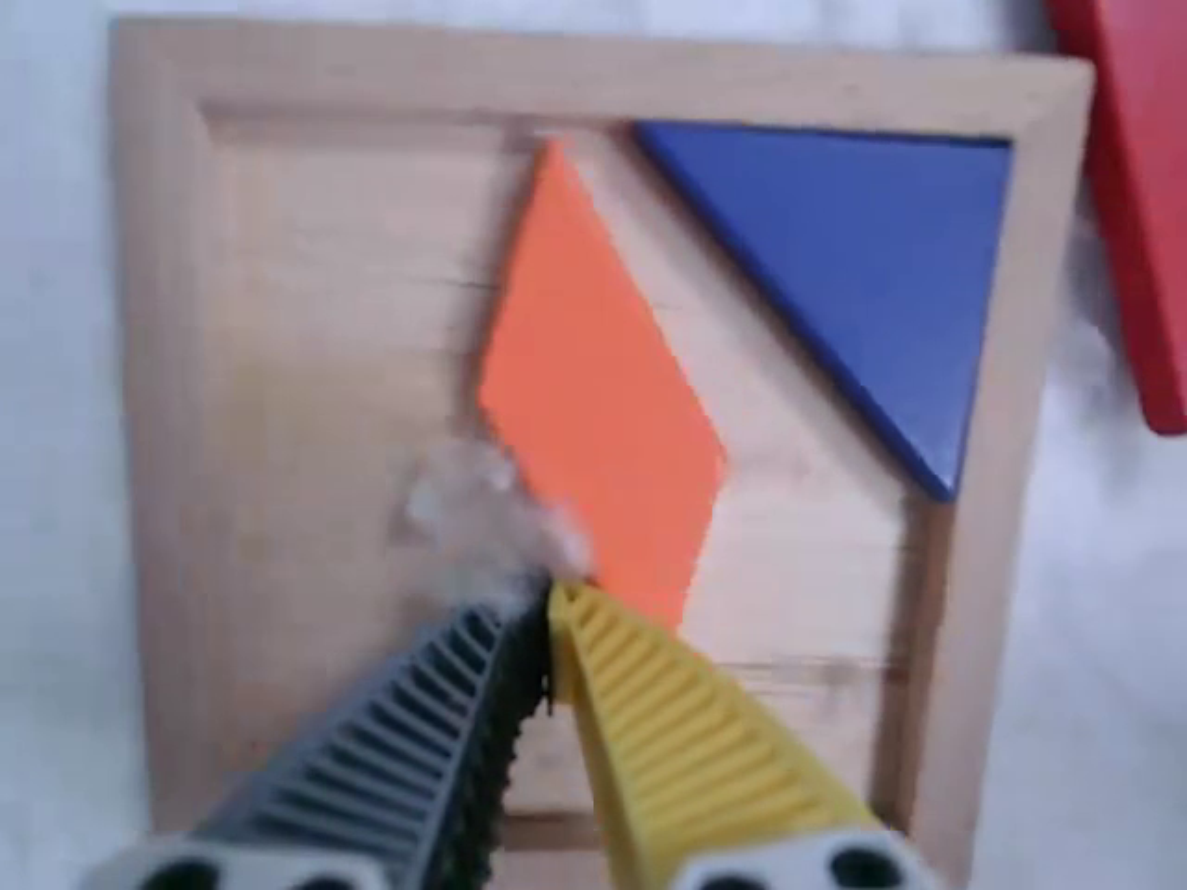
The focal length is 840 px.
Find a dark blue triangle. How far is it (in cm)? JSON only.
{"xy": [846, 262], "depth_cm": 11.0}
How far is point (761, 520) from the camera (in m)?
0.122
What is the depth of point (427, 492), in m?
0.118
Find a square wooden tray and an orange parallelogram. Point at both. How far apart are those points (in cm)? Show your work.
Square wooden tray: pixel (160, 371), depth ≈ 11.3 cm
Orange parallelogram: pixel (598, 434), depth ≈ 11.6 cm
Offset in the image plane ≈ 5.9 cm
Depth offset = 11.6 - 11.3 = 0.3 cm
Total distance = √(offset in the image plane² + depth offset²) = √(5.9² + 0.3²) = 5.9 cm
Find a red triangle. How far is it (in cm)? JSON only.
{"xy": [1134, 186], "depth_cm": 10.8}
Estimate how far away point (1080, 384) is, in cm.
12.1
